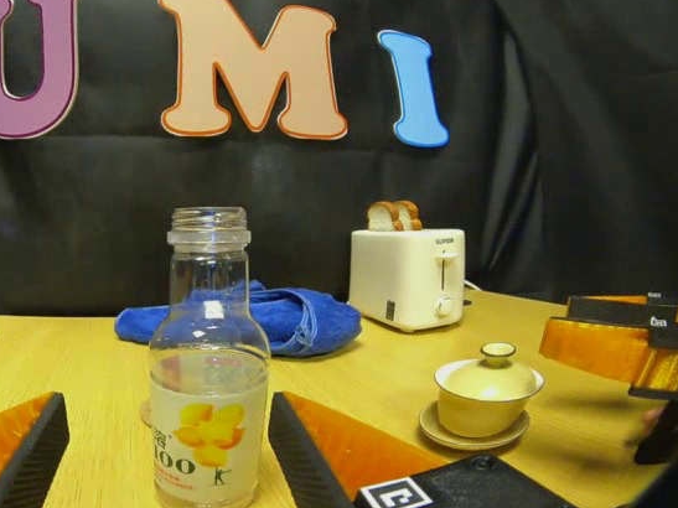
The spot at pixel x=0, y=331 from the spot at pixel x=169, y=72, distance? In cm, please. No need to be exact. 53 cm.
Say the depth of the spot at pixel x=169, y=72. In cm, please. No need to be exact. 53 cm.
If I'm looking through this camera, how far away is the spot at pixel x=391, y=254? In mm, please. 605 mm.
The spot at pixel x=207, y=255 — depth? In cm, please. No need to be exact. 17 cm.
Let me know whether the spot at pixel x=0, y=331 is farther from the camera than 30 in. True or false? False.
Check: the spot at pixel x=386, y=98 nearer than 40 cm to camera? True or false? False.
